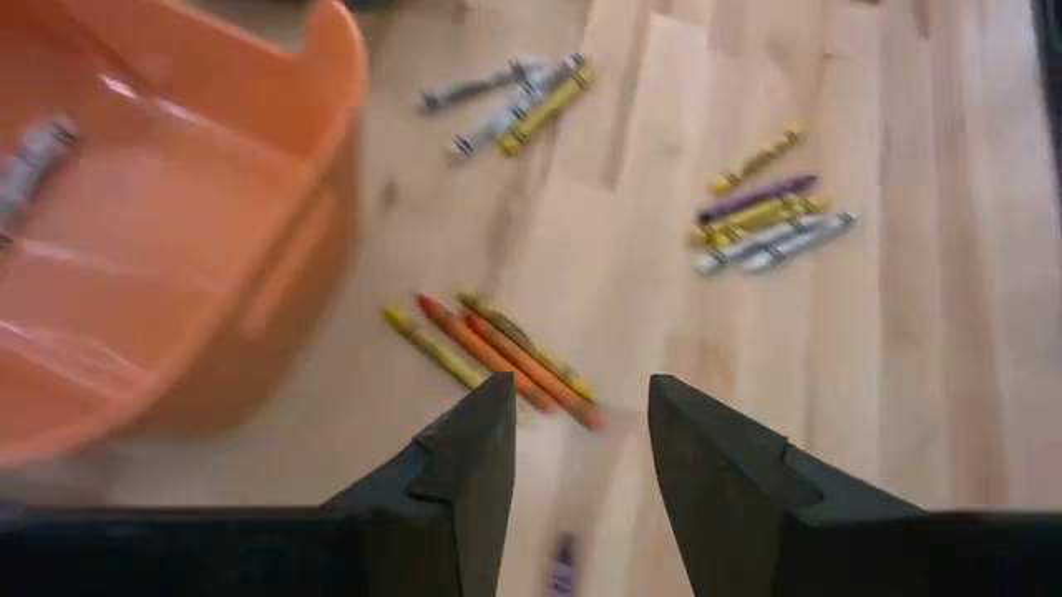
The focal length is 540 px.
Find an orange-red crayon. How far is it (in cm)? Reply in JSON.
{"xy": [440, 315], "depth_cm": 28.1}
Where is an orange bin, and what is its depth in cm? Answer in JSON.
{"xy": [178, 257], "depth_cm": 27.0}
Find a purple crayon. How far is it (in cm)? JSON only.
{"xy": [794, 184], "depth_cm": 34.4}
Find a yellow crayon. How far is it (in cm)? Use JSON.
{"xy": [772, 150], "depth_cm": 35.1}
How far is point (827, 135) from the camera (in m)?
0.368
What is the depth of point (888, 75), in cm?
39.6
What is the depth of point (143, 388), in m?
0.144
